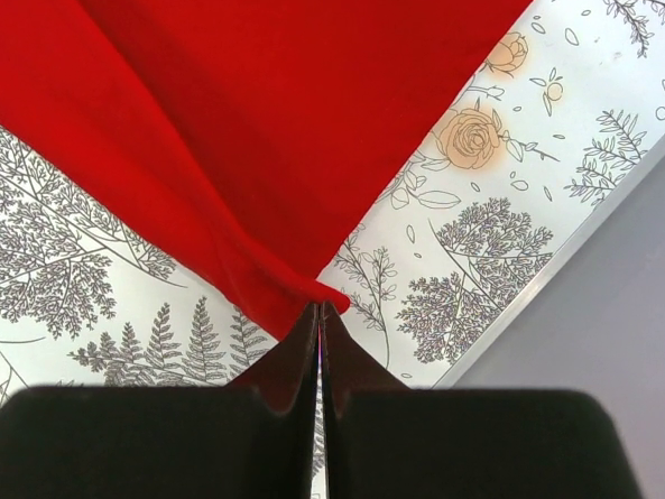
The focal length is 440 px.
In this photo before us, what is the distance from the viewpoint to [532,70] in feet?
0.653

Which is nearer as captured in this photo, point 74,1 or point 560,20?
point 74,1

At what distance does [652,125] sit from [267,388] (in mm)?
227

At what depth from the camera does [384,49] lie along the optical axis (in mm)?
187

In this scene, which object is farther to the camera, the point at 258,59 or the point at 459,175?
the point at 459,175

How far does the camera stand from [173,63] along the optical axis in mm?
178

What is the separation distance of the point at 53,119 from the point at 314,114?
0.107 metres

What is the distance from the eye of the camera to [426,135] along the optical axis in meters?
0.197

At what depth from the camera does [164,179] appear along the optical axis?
0.616ft

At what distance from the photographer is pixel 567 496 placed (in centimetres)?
2.9

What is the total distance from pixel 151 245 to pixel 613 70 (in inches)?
8.88

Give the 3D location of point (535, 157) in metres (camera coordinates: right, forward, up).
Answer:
(0.095, 0.209, 0.043)

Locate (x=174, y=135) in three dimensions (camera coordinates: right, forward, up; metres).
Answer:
(-0.066, 0.183, 0.048)

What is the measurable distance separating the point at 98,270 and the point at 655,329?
253mm

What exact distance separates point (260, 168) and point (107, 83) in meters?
0.070

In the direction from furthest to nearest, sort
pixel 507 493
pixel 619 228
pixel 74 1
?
pixel 619 228 > pixel 74 1 > pixel 507 493

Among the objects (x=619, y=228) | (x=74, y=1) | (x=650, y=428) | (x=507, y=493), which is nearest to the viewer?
(x=507, y=493)

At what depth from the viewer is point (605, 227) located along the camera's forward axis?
222 millimetres

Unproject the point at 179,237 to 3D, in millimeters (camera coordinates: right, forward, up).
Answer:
(-68, 194, 5)

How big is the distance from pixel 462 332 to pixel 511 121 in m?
0.105

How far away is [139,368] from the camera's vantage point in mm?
212

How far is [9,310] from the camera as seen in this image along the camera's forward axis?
0.198m
